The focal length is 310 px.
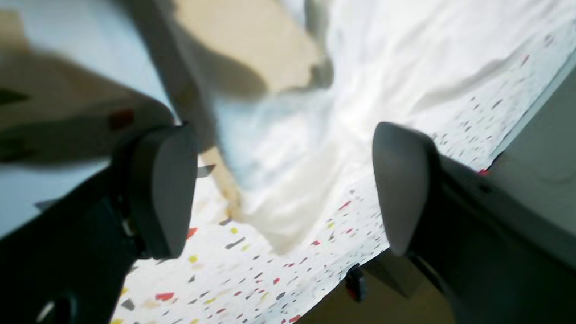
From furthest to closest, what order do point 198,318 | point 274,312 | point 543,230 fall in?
point 274,312
point 198,318
point 543,230

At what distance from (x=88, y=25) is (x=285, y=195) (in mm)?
133

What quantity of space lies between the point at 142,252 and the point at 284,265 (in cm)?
24.1

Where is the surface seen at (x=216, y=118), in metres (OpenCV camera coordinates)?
(-0.028, -0.017, 0.122)

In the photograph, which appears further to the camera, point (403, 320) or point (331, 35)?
point (403, 320)

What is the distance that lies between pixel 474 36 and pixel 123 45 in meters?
0.208

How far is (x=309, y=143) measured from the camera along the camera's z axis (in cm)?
17.1

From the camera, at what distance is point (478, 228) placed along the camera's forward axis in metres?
0.068

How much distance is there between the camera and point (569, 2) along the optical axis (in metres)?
0.262

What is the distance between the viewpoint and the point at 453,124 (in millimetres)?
318

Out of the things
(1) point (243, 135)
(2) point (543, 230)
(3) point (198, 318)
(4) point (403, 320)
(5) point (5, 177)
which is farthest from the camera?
(4) point (403, 320)

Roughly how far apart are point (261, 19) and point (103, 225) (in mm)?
76

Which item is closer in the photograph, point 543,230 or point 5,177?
point 543,230

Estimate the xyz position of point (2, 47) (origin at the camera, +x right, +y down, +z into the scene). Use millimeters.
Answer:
(-67, -27, 70)

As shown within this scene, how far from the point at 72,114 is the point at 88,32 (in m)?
0.026

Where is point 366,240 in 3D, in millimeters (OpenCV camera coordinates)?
(110, 110, 448)

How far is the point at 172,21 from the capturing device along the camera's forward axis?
8.7 centimetres

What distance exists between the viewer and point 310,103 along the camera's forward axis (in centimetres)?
14.8

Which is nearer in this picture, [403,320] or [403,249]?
[403,249]

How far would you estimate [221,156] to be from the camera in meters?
0.140

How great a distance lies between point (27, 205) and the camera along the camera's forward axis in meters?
0.104

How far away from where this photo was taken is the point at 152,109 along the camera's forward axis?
0.105 metres

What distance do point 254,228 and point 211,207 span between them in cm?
4.7
